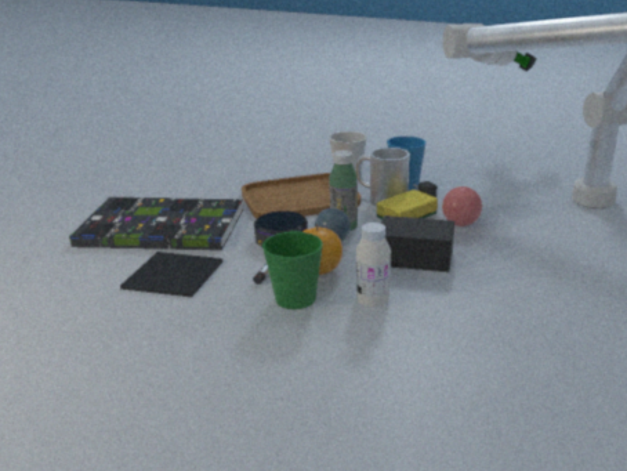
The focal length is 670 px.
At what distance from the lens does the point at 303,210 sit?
1153 mm

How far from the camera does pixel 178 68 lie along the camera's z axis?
2.29m

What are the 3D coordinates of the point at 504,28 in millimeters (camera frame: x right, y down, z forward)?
(329, -357, 1129)

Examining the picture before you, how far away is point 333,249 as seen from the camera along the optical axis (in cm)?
93.6

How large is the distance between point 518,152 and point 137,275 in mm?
873

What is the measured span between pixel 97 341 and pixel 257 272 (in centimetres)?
23.0

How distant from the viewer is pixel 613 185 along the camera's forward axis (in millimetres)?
1153

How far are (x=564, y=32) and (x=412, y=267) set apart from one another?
0.46 meters

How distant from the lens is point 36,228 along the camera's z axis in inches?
45.21

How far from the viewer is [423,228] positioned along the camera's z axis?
0.98 m

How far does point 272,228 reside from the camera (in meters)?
1.03

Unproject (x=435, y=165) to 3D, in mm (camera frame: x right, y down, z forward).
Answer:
(255, -148, 1377)

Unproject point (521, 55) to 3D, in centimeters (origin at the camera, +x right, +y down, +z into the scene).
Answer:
(41.9, -36.3, 131.9)

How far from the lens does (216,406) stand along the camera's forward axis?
71.6cm

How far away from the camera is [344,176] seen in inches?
41.75

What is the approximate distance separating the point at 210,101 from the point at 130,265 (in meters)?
0.96
